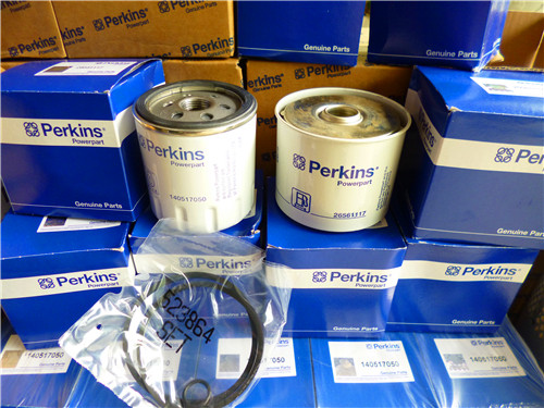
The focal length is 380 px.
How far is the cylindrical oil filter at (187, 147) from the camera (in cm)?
26.6
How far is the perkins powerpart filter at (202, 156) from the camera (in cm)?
26.6
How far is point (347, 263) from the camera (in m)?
0.263
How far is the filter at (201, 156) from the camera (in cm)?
26.6
